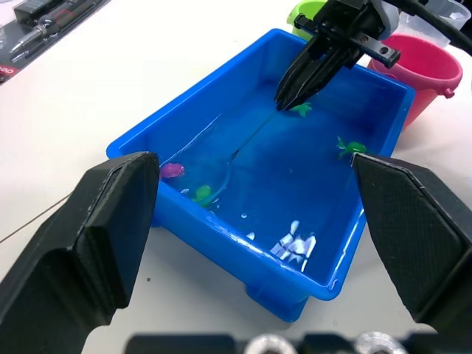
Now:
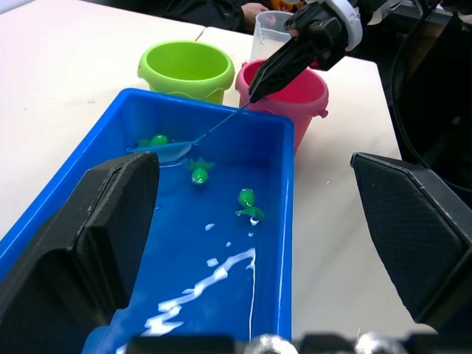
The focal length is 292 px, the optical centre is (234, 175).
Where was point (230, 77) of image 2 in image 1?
hidden
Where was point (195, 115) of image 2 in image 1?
hidden
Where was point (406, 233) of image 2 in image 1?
on the gripper
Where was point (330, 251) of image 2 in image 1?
hidden
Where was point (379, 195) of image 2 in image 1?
on the gripper
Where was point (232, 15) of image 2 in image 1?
out of view
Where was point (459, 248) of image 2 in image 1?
on the gripper
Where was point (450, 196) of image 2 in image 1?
on the gripper
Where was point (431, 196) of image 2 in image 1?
on the gripper
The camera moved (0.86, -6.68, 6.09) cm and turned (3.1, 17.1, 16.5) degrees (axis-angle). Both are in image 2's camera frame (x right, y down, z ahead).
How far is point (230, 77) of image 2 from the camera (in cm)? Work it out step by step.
Same point in image 1: hidden, so can't triangulate
Depth: about 35.3 cm
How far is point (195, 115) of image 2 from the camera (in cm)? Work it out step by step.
Same point in image 1: hidden, so can't triangulate
Depth: about 31.9 cm
